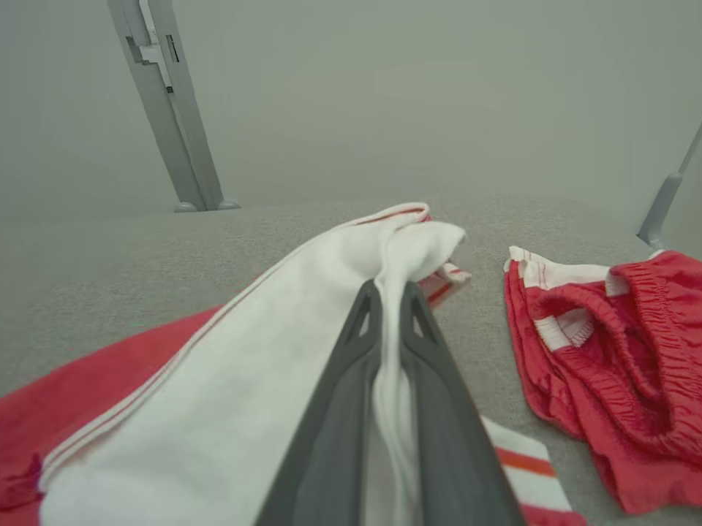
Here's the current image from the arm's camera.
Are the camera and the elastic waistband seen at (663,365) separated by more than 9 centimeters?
yes
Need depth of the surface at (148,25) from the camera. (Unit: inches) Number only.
20.0
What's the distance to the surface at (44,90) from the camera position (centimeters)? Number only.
54.7
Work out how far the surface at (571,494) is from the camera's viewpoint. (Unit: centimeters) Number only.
15.2
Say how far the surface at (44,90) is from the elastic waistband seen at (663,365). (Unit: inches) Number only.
30.8
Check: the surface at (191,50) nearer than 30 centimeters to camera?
no
